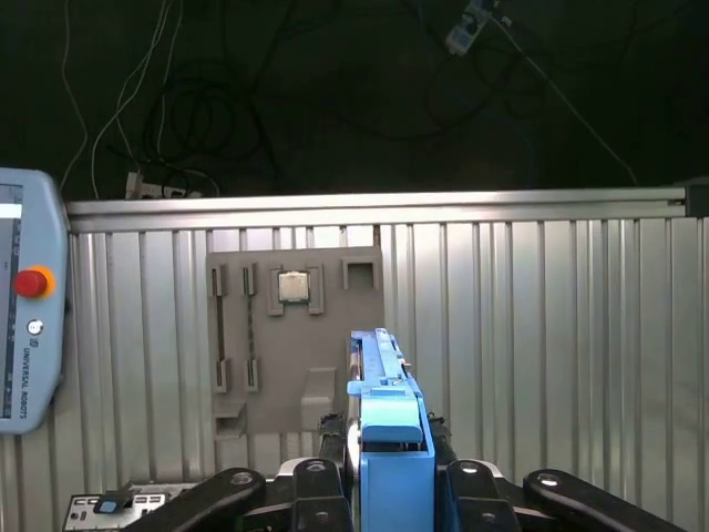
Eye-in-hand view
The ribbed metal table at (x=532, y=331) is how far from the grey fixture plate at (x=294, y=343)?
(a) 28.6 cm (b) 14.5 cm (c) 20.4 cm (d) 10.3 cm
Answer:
a
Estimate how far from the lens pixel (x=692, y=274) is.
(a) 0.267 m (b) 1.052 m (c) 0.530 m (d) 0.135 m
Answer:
c
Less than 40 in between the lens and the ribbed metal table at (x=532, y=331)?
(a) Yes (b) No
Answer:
a
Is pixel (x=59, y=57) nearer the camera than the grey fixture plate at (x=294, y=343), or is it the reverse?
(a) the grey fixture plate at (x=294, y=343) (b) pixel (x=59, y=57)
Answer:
a
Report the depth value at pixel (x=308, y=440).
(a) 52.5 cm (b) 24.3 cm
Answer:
a
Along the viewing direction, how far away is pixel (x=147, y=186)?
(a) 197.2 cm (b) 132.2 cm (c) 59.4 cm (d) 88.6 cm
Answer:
b
